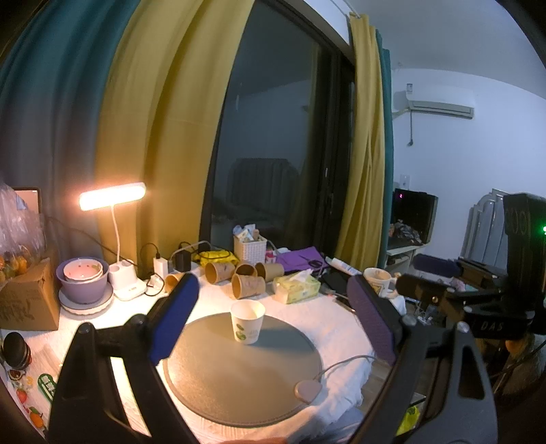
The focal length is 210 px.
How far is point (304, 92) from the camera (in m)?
1.087
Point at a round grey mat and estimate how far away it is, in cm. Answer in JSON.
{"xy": [239, 376], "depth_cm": 30.0}
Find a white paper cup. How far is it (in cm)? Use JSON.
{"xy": [247, 322], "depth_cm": 36.8}
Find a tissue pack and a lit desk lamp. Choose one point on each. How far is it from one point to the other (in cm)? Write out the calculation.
Tissue pack: at (297, 290), depth ≈ 57.2 cm
Lit desk lamp: at (112, 200), depth ≈ 34.0 cm
Gap in the image plane ≈ 46.9 cm
Depth gap = 57.2 − 34.0 = 23.2 cm
Distance = √(gap in the image plane² + depth gap²) = √(46.9² + 23.2²) = 52.3 cm
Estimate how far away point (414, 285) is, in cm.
13.2
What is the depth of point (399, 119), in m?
1.816
